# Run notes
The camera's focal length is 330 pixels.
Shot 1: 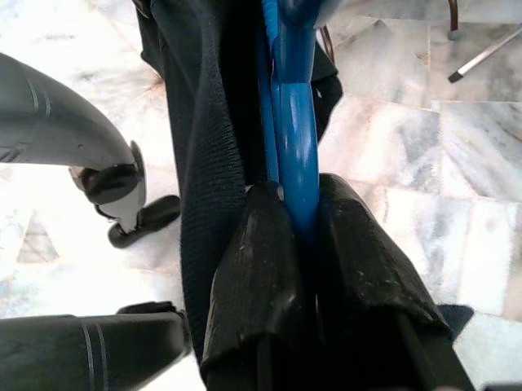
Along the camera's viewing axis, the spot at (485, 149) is 940 mm out.
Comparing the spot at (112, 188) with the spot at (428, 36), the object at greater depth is the spot at (428, 36).
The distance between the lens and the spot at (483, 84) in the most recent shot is 1007 mm.
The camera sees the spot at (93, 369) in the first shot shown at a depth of 280 mm.
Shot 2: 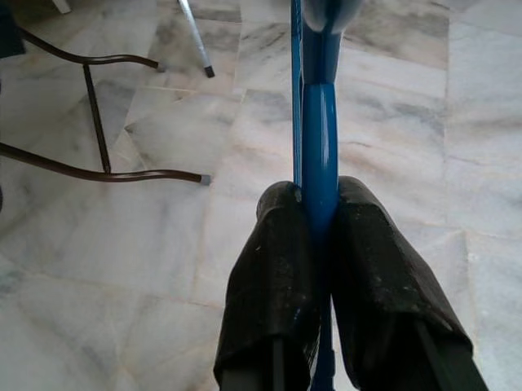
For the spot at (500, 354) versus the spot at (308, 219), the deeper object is the spot at (500, 354).
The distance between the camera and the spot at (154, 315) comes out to 699 mm.
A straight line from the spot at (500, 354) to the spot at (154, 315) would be 673 mm long.
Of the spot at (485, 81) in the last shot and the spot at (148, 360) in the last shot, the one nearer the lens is the spot at (148, 360) in the last shot.
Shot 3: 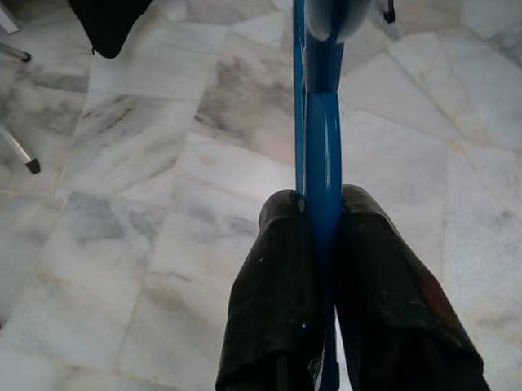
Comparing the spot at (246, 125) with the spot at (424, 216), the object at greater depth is the spot at (246, 125).
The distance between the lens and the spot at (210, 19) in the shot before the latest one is 1146 mm.
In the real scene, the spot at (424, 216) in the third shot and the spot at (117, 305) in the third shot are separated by 685 mm, point to point.
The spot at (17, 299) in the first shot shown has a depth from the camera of 774 mm.
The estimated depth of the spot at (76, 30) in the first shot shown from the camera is 994 mm.
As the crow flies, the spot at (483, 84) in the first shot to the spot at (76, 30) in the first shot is 1244 mm.
